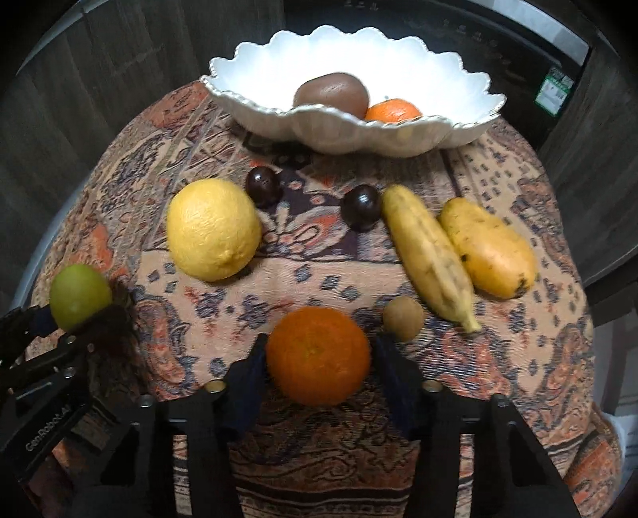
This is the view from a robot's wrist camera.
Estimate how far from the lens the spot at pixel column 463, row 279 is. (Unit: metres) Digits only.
0.113
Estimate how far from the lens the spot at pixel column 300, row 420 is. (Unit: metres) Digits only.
0.110
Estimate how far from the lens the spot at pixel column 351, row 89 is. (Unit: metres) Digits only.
0.145
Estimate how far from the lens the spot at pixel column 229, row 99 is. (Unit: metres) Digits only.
0.119
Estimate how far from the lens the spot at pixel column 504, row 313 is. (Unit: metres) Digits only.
0.129
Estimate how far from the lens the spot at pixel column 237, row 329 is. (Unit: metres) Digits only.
0.130
